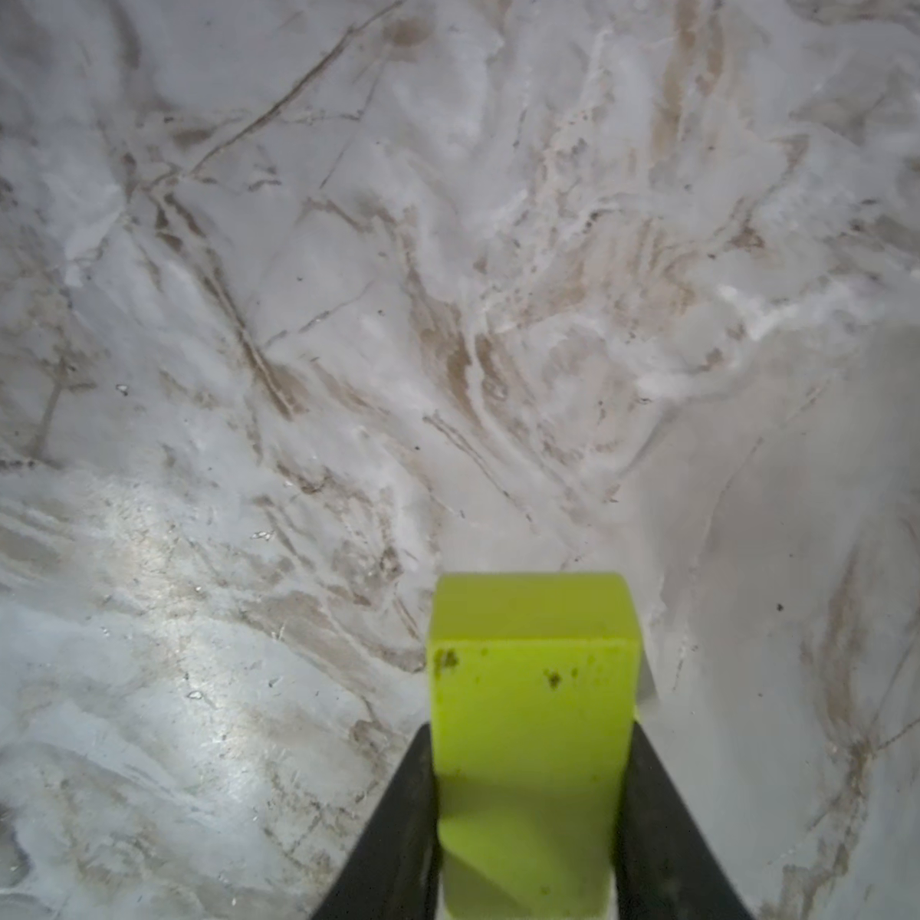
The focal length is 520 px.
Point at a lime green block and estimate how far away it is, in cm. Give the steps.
Pixel: (533, 640)
Edges: (434, 747), (629, 745)
Apparent size = √((629 - 434)² + (747 - 745)²) = 195 px
True size ≈ 2.9 cm
Distance = focal length · true size / apparent size = 520 · 2.9 / 195 = 7.7 cm
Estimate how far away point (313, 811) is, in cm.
19.4
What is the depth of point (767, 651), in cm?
21.3
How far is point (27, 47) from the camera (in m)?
0.165
